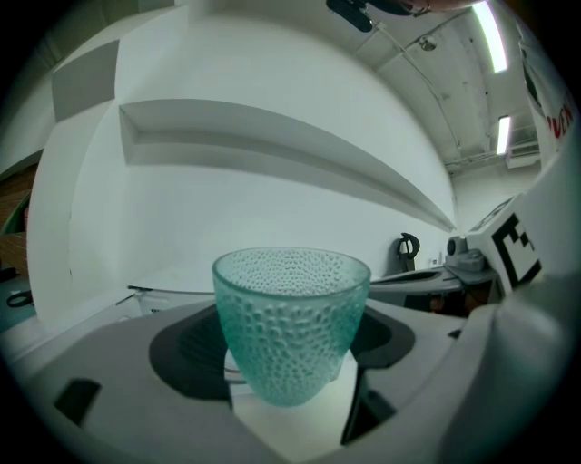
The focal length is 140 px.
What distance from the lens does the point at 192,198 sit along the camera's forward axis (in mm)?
378

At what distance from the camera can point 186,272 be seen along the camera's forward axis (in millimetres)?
361

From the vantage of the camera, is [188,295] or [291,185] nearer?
[188,295]

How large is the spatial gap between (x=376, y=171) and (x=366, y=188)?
0.111 meters

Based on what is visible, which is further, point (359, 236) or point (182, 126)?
point (359, 236)

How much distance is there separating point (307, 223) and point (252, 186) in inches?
9.82

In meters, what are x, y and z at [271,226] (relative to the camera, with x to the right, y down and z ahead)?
(-0.067, -0.021, 0.481)

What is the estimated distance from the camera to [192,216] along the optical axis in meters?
0.377

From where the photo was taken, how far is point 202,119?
32.7 cm

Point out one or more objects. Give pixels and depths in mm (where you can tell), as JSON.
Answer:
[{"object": "ledge", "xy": [273, 146], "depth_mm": 495}, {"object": "cup", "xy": [290, 318]}]

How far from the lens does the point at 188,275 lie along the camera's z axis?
1.191 ft

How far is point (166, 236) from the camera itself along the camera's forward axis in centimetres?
34.2

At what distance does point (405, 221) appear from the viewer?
0.909m

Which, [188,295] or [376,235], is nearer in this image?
[188,295]

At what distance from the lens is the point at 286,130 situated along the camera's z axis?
1.363 feet

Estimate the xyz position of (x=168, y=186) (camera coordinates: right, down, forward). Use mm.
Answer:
(-397, -149, 345)

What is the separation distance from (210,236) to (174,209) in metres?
0.147

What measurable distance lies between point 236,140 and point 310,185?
0.344 metres
